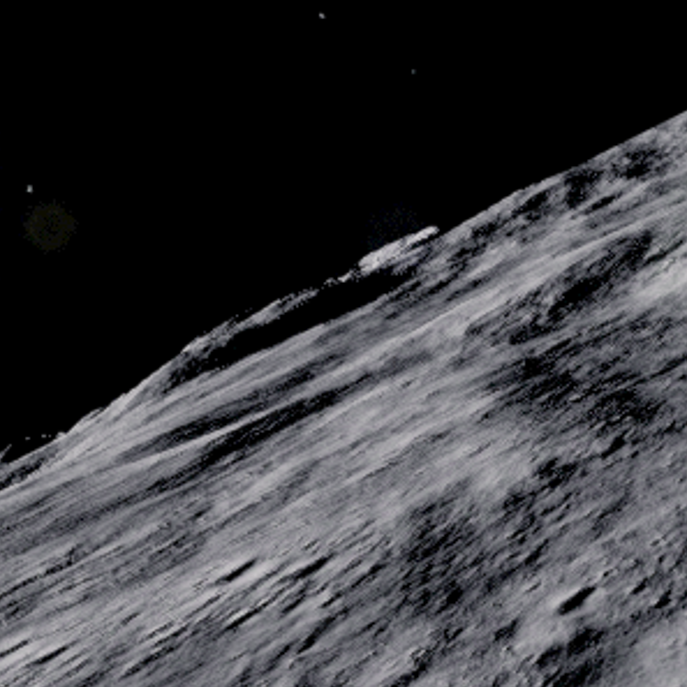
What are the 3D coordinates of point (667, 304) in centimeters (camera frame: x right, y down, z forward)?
(1327, -202, 3504)

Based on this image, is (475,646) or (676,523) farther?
(676,523)

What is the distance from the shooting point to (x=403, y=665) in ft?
42.2

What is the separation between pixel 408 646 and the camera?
44.1 feet

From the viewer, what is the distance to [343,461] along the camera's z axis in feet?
95.3

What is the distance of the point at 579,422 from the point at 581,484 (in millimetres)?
4962

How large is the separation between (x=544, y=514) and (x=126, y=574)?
15.4m

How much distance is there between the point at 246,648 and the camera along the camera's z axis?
52.4ft

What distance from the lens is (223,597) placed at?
64.6ft

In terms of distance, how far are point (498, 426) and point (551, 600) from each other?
12122 millimetres

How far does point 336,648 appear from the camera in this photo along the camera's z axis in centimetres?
1436

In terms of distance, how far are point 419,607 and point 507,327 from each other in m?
35.4

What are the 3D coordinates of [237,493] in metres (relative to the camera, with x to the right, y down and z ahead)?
(-4.67, 6.02, 31.36)

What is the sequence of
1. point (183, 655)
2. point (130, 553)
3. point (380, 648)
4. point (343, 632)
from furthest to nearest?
1. point (130, 553)
2. point (183, 655)
3. point (343, 632)
4. point (380, 648)

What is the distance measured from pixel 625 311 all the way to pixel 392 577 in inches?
997

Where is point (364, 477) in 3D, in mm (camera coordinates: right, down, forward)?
(365, 4188, 25615)

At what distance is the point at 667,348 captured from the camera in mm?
27180

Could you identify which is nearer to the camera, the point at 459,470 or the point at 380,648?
the point at 380,648

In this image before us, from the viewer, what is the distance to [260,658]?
50.0 feet

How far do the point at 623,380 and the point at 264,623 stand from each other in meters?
13.9

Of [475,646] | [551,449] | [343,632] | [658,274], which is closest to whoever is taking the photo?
[475,646]

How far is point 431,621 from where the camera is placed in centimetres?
1406

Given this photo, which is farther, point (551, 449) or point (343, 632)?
point (551, 449)
